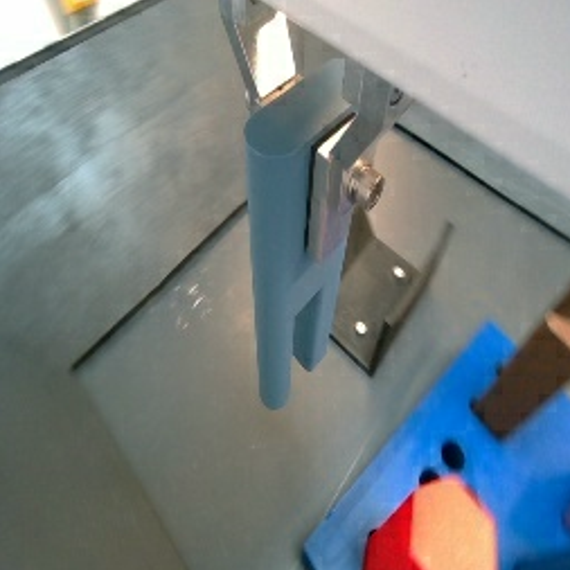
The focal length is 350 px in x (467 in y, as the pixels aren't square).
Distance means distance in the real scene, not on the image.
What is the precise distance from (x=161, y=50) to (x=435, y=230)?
372 mm

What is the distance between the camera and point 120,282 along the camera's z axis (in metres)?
0.373

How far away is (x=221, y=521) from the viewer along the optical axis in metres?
0.295

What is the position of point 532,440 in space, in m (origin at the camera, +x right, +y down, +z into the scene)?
(0.197, 0.093, 0.281)

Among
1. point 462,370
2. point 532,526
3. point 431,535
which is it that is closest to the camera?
point 431,535

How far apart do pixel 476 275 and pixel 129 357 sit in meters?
0.397

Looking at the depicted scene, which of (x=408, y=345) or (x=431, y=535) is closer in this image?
(x=431, y=535)

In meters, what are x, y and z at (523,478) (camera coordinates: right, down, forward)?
(0.181, 0.110, 0.267)

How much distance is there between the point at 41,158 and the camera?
0.341 m

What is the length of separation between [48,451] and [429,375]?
1.134 ft

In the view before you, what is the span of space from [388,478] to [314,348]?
0.108m

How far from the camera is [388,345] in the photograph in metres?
0.347

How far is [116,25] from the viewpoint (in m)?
0.388

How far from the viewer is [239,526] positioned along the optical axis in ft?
0.964

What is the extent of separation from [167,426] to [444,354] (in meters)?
0.285

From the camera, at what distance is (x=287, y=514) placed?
299 mm

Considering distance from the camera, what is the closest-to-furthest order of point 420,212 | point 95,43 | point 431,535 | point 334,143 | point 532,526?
point 334,143, point 431,535, point 532,526, point 95,43, point 420,212

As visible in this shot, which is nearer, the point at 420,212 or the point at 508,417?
the point at 508,417

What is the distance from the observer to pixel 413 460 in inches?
10.70

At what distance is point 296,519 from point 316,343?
0.474ft

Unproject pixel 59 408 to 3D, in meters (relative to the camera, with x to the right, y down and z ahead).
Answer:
(-0.199, 0.082, 0.305)

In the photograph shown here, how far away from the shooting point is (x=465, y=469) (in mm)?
269
